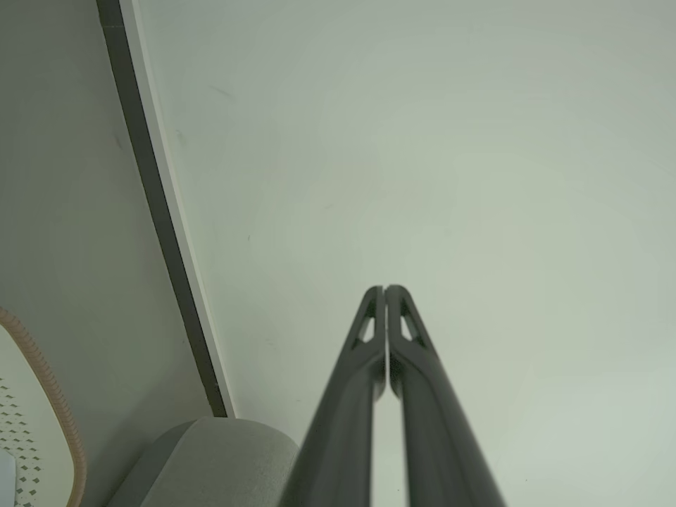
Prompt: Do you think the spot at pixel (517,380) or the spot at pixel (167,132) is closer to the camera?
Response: the spot at pixel (167,132)

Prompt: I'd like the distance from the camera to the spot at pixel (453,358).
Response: 31.7 inches

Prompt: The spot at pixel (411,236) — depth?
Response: 27.4 inches

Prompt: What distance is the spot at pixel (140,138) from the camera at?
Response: 27.2 inches

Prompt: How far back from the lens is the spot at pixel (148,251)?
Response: 29.6 inches

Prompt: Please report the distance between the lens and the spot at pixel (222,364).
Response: 35.7 inches

